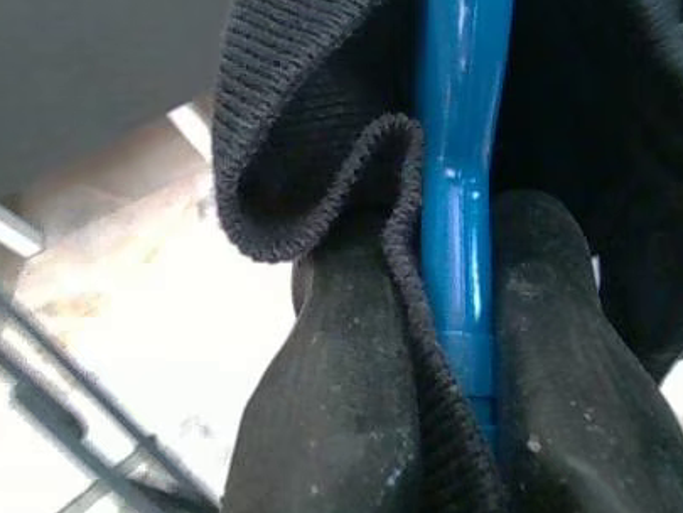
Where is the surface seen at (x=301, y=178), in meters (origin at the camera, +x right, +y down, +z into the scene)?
(-0.005, -0.009, 0.081)

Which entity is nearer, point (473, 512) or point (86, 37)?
point (473, 512)

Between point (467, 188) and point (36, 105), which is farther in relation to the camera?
point (36, 105)

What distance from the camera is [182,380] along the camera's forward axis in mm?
987

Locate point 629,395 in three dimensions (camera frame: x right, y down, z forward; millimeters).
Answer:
(26, 12, 60)

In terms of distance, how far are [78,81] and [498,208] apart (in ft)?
2.997

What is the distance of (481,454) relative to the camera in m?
0.061

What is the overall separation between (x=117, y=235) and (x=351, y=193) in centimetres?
117.2

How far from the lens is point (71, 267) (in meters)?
1.191

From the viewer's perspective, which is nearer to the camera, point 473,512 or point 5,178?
point 473,512

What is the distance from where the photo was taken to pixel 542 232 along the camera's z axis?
80mm

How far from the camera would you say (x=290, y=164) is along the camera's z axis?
81mm

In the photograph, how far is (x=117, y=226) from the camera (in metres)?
1.199

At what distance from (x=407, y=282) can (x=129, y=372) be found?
102.3 centimetres

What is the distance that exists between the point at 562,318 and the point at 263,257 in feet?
0.112

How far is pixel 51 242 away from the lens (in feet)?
4.082

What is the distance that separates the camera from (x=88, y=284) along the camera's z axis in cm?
115.4

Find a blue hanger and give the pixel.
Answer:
(464,110)
